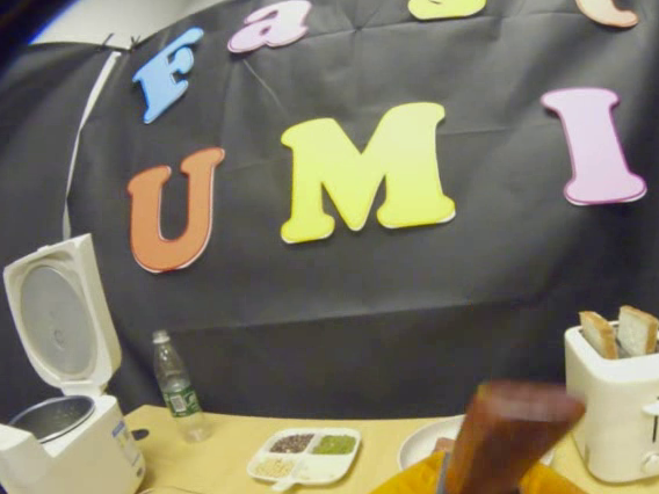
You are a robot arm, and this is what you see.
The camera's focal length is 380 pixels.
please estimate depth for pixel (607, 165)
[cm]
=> It's about 55.6 cm away.
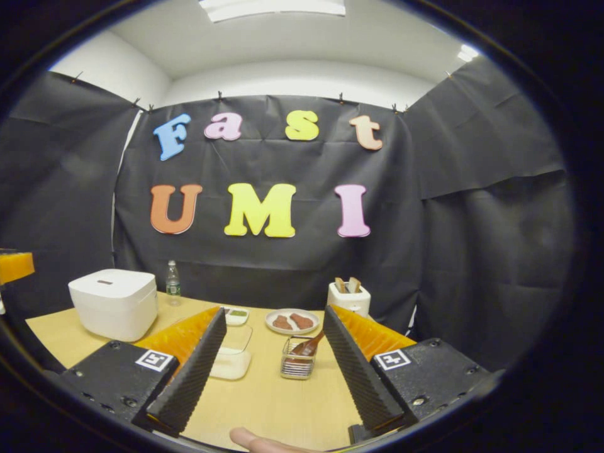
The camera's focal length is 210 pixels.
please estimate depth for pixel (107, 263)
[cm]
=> It's about 67.0 cm away.
